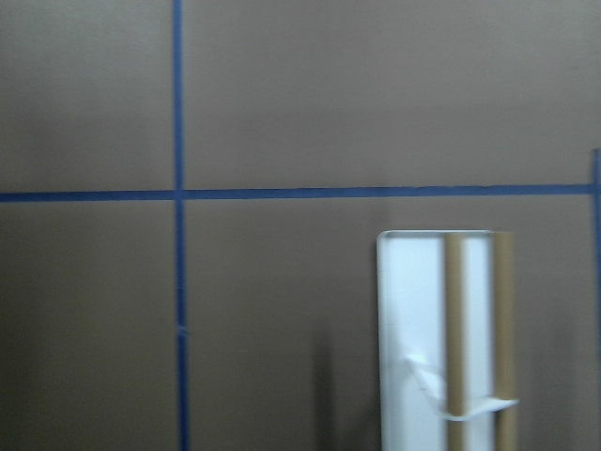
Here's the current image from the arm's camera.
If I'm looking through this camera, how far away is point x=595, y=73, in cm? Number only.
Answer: 41.3
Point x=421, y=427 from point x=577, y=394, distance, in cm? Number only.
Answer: 14.9
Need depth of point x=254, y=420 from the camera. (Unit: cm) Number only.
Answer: 42.8
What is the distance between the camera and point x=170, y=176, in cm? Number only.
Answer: 44.2
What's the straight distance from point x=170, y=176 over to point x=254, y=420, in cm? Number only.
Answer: 25.7
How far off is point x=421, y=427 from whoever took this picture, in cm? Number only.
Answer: 41.5
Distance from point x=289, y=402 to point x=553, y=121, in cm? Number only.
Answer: 37.0
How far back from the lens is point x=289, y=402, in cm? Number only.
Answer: 42.6
